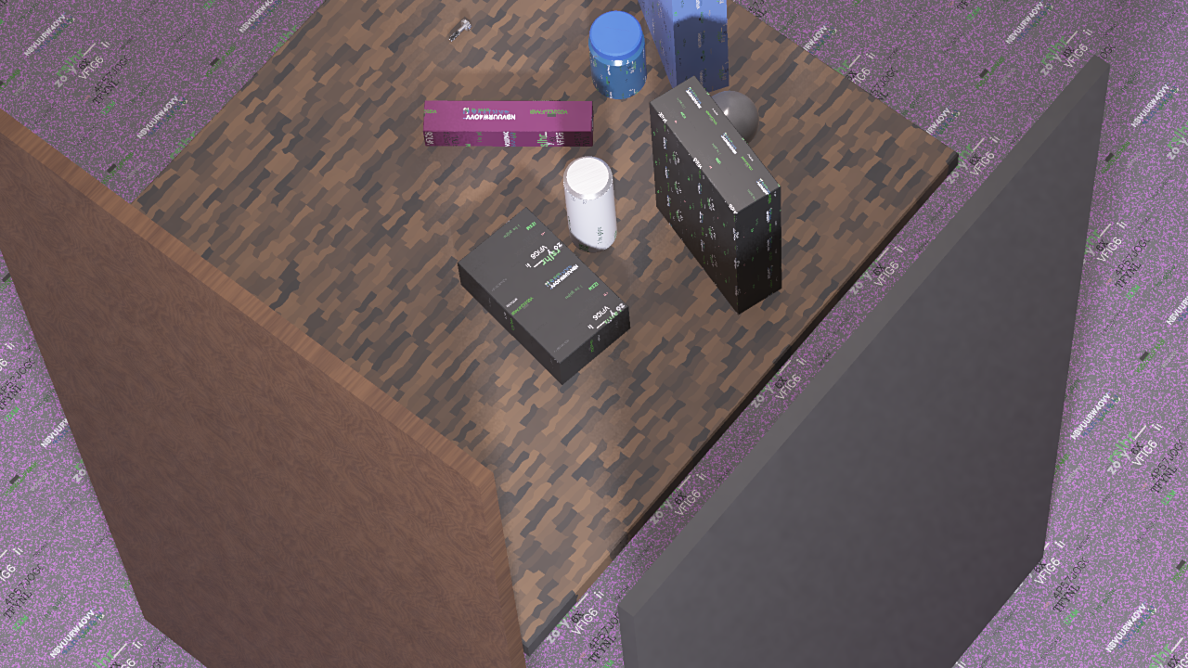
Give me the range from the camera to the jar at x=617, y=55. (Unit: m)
~4.50 m.
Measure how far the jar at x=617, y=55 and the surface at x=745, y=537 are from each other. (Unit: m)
~0.67 m.
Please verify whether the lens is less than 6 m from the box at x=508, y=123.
Yes.
